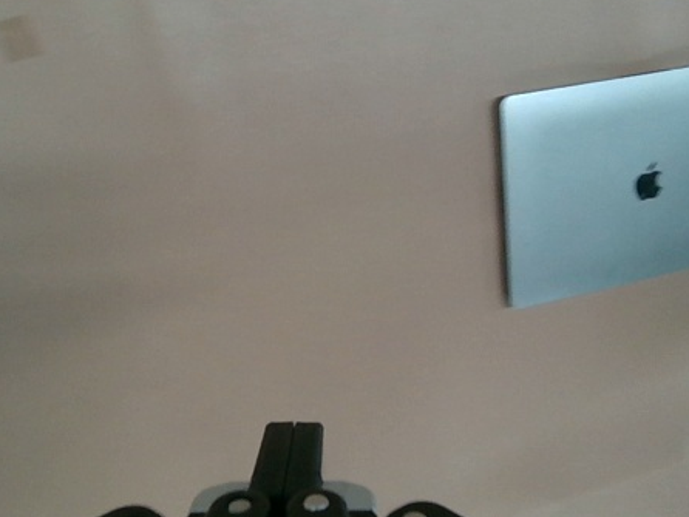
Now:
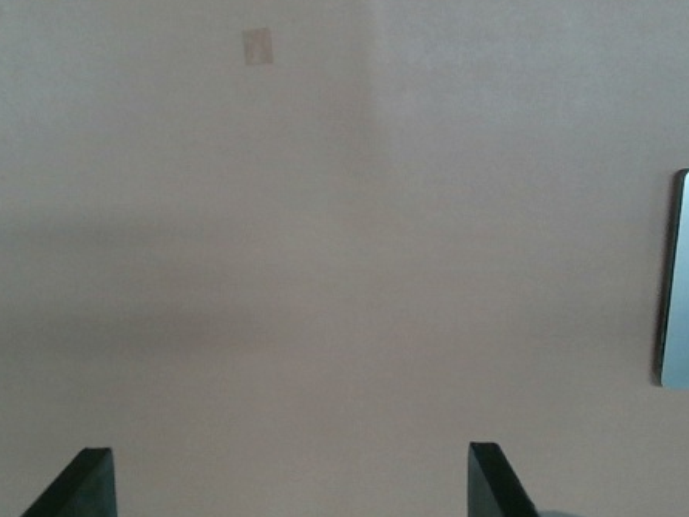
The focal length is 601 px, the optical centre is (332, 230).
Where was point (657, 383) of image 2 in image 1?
[508, 304]
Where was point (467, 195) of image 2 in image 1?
[290, 160]
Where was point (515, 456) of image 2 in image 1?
[388, 401]
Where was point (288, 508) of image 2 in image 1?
[176, 505]
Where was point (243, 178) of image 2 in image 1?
[40, 188]
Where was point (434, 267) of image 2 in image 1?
[272, 240]
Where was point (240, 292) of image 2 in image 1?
[69, 308]
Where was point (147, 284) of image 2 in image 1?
out of view
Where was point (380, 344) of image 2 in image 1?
[233, 328]
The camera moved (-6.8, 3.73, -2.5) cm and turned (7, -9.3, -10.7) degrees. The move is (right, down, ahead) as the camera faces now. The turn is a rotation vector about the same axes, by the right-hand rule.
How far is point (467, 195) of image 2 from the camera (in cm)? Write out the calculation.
In image 1: (290, 160)
Lens distortion: small
Corrected for the turn = (290, 160) rotated by (-7, 9.3, 10.7) degrees = (394, 236)
Disparity in x = 394 − 467 = -73 px
Pixels from centre = 394 − 332 = 62 px
Depth = (focal length × move right − pixels from centre × move ahead) ÷ disparity = (601 × (-6.8) − 62 × (-2.5)) ÷ (-73) = (-4086.8 − (-155)) ÷ (-73) = -3931.8 ÷ (-73) = 53.9 cm
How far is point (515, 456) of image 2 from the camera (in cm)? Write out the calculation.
In image 1: (388, 401)
Lens distortion: small
Corrected for the turn = (388, 401) rotated by (-7, 9.3, 10.7) degrees = (450, 506)
Disparity in x = 450 − 515 = -65 px
Pixels from centre = 450 − 332 = 118 px
Depth = (focal length × move right − pixels from centre × move ahead) ÷ disparity = (601 × (-6.8) − 118 × (-2.5)) ÷ (-65) = (-4086.8 − (-295)) ÷ (-65) = -3791.8 ÷ (-65) = 58.3 cm
